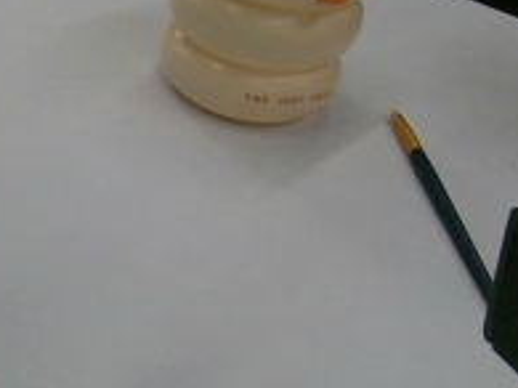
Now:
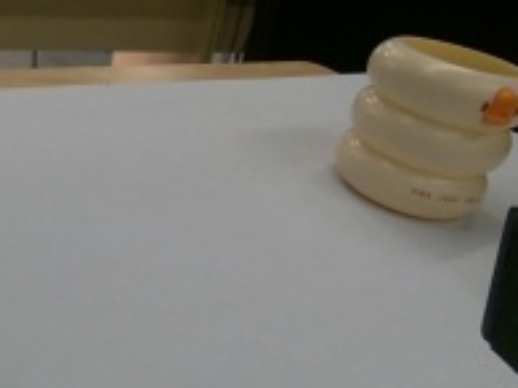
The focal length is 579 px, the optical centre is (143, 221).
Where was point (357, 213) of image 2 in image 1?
[187, 132]
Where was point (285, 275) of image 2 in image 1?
[79, 252]
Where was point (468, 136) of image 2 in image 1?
[305, 21]
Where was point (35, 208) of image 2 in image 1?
out of view
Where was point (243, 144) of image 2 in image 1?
[52, 51]
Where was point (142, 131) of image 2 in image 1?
out of view
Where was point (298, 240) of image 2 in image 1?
[104, 191]
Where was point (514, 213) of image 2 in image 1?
on the gripper
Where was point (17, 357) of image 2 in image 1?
out of view
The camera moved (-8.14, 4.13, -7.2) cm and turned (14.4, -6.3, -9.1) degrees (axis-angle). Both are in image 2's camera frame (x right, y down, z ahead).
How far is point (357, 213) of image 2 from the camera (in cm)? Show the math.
Match in image 1: (187, 132)
Lens distortion: small
Corrected for the turn = (187, 132) rotated by (-14.4, 6.3, 9.1) degrees = (254, 291)
Shift in x = 254 - 357 = -103 px
Pixels from centre = 254 - 143 = 111 px
Depth = (focal length * move right - pixels from centre * move ahead) / shift = (579 * (-8.14) - 111 * (-7.2)) / (-103) = (-4713.06 - (-799.2)) / (-103) = -3913.86 / (-103) = 38.0 cm
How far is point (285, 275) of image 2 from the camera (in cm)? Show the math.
Match in image 1: (79, 252)
Lens distortion: small
Corrected for the turn = (79, 252) rotated by (-14.4, 6.3, 9.1) degrees = (125, 396)
Shift in x = 125 - 285 = -160 px
Pixels from centre = 125 - 143 = -18 px
Depth = (focal length * move right - pixels from centre * move ahead) / shift = (579 * (-8.14) - (-18) * (-7.2)) / (-160) = (-4713.06 - 129.6) / (-160) = -4842.66 / (-160) = 30.3 cm
